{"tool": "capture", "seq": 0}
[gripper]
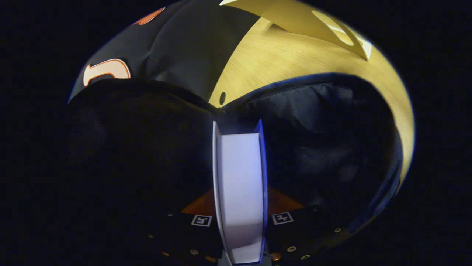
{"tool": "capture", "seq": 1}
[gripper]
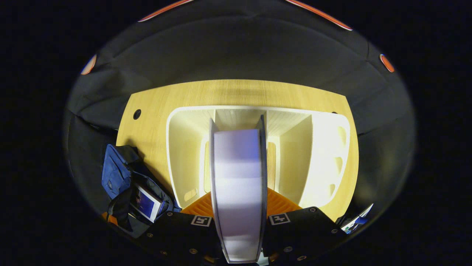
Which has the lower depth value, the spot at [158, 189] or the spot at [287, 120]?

spot at [287, 120]

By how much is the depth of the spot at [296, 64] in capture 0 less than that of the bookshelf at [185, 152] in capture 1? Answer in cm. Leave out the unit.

8.4

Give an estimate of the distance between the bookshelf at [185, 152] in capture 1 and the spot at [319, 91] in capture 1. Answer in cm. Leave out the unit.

53.0

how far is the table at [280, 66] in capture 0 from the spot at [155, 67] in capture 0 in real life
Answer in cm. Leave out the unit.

41.0

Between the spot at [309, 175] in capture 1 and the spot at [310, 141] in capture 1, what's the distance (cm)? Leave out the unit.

7.0

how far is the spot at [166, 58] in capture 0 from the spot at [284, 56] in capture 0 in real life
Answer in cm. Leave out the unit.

37.7

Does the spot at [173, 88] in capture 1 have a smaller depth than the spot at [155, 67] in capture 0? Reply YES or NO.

NO

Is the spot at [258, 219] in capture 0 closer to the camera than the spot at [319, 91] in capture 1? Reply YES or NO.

YES

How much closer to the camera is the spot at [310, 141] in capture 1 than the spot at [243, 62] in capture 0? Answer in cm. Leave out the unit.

14.7

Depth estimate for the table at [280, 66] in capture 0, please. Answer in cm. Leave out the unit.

20.1

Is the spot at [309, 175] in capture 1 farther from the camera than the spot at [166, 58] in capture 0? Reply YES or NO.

NO

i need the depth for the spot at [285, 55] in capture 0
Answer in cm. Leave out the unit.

18.2

